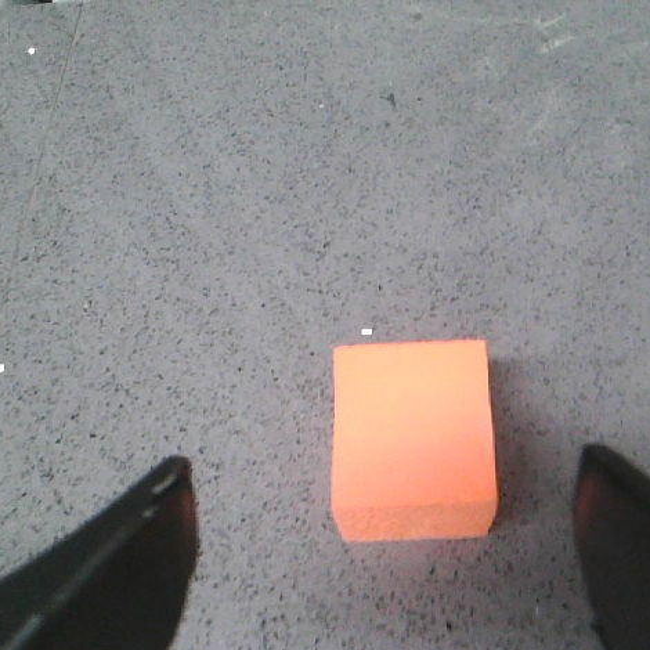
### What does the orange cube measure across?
5.8 cm

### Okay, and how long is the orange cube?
8.1 cm

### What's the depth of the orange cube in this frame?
24.5 cm

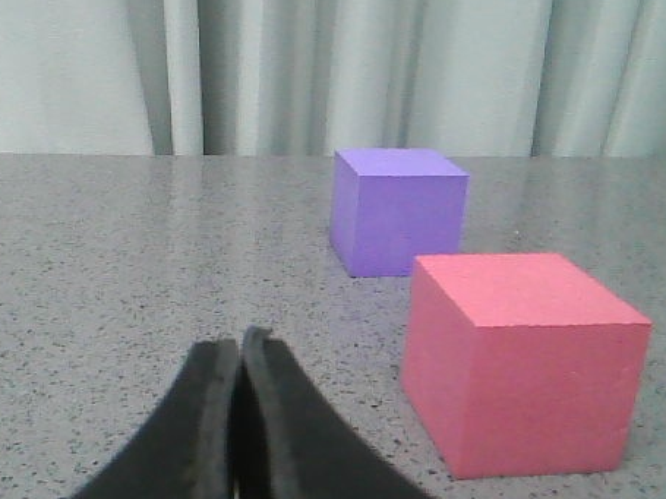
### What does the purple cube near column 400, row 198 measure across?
7.7 cm

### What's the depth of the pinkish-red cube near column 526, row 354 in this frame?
23.3 cm

